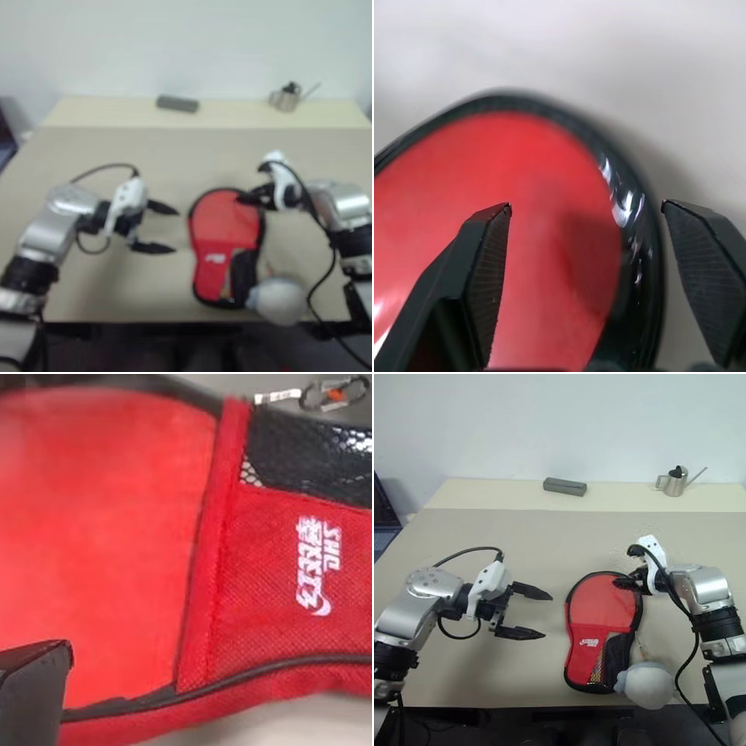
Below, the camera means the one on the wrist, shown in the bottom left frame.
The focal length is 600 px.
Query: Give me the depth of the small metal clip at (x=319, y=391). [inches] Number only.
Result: 11.0
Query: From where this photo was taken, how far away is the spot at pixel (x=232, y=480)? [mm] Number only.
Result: 221
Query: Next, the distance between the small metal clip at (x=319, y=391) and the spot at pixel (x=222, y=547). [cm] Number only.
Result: 11.9
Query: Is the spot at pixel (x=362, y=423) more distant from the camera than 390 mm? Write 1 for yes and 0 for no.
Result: 0
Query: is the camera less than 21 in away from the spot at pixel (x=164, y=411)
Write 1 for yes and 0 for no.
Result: 1
